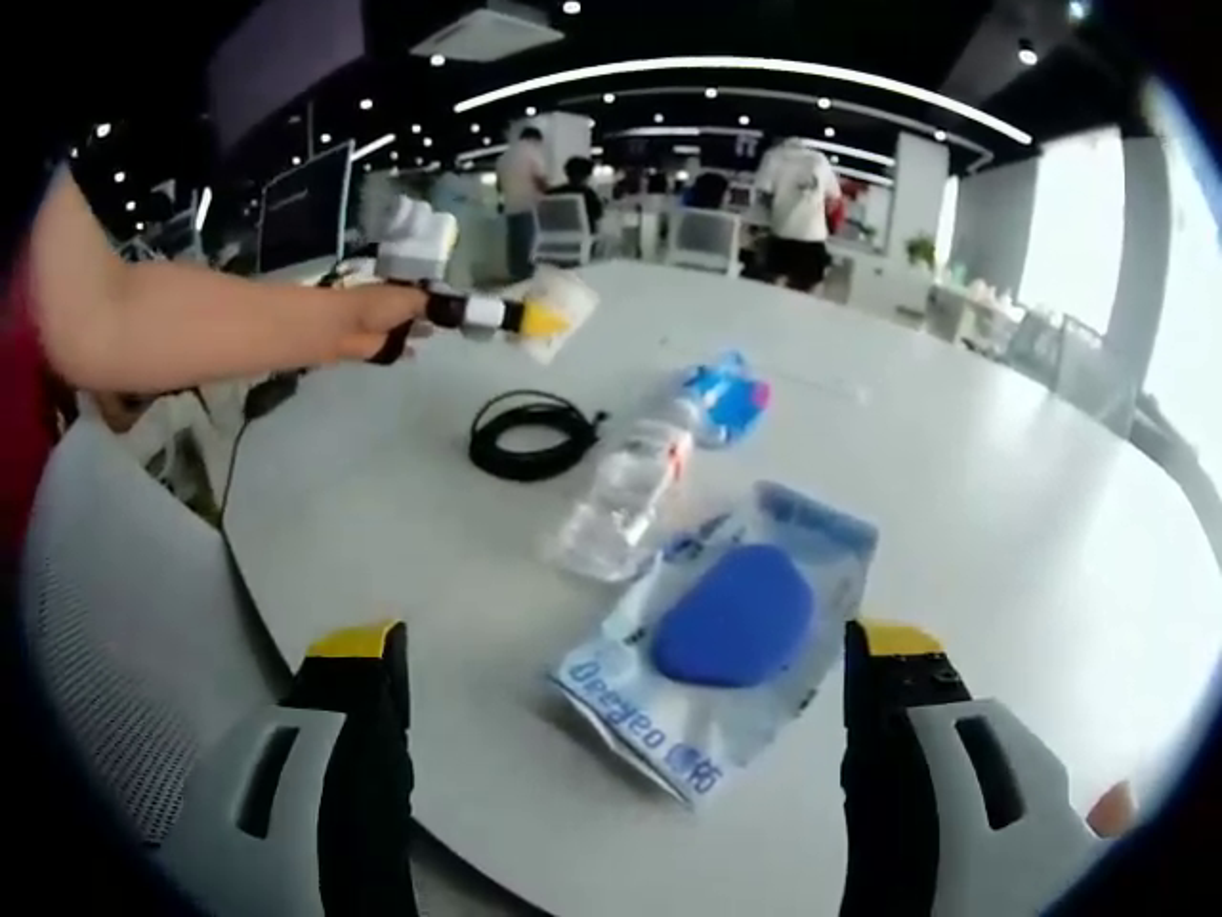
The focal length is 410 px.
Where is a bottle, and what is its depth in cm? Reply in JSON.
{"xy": [604, 543], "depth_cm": 24.7}
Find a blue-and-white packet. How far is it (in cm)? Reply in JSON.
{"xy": [690, 736], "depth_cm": 15.1}
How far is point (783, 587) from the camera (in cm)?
22.0
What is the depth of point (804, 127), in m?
3.500
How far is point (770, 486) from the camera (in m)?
0.285
